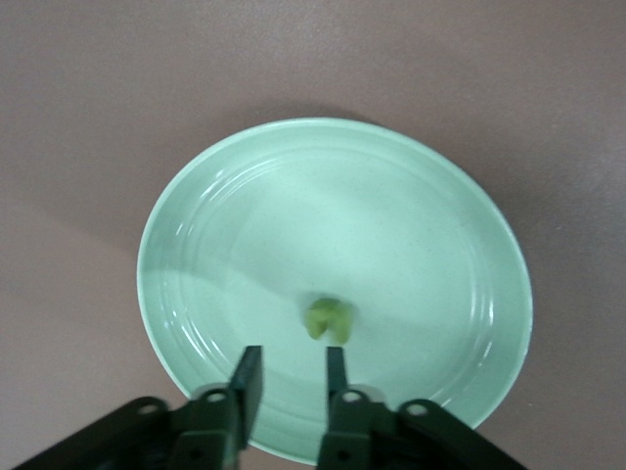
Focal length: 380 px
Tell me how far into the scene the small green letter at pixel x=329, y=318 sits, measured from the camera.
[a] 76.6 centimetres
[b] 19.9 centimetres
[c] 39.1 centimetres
b
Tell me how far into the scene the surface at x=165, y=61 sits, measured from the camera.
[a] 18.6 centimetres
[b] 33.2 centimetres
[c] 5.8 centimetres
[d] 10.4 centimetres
a
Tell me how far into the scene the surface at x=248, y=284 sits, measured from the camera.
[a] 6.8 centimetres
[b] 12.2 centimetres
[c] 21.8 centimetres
c
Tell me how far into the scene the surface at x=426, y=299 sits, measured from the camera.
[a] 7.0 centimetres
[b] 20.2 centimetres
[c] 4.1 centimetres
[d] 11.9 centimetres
b
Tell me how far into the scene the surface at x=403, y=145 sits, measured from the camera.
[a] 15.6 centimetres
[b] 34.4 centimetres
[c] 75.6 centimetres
a
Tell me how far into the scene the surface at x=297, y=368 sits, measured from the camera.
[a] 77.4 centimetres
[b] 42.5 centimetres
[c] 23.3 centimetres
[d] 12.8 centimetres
c
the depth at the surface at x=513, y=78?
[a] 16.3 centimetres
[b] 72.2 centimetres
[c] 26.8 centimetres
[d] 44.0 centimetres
a
